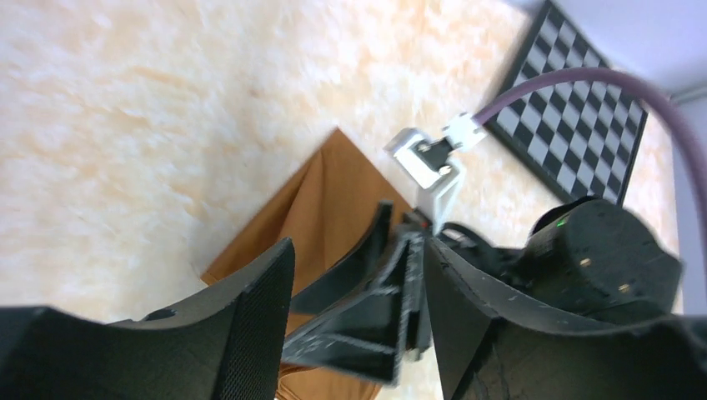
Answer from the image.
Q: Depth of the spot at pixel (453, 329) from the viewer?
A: 10.0 cm
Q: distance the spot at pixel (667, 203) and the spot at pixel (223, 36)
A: 87.5 cm
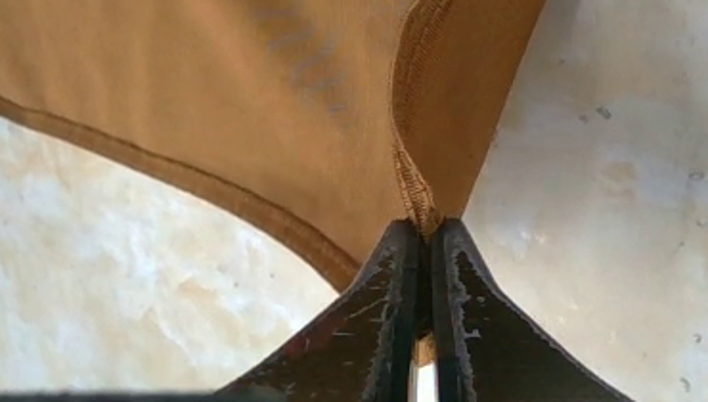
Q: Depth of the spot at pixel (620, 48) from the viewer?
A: 15.7 cm
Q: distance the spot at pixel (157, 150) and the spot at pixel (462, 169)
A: 12.8 cm
